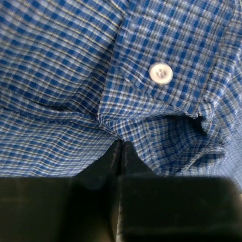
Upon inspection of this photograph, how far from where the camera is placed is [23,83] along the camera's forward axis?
0.118 metres

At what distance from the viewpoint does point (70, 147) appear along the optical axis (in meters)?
0.169

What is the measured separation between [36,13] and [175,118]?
5.03 inches

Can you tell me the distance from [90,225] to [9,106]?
0.333 ft

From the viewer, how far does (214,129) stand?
0.154 metres

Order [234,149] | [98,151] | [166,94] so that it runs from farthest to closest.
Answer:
[234,149]
[98,151]
[166,94]

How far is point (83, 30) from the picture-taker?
10.7 cm

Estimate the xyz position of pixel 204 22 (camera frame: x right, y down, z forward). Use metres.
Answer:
(0.052, -0.061, 0.120)

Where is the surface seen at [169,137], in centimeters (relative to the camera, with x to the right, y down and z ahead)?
(4.4, 1.5, 17.6)

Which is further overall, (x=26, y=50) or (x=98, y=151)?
(x=98, y=151)

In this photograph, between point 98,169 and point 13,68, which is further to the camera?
point 13,68

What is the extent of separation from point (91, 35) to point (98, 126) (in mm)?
74

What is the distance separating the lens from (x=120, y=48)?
119mm

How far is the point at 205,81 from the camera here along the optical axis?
5.08 inches

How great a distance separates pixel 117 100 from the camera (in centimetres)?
13.2

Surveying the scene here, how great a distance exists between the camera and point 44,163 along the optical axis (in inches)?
6.62

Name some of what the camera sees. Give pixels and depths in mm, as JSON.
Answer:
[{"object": "white button", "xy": [160, 74], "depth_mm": 128}]

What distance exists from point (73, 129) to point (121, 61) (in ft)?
0.224
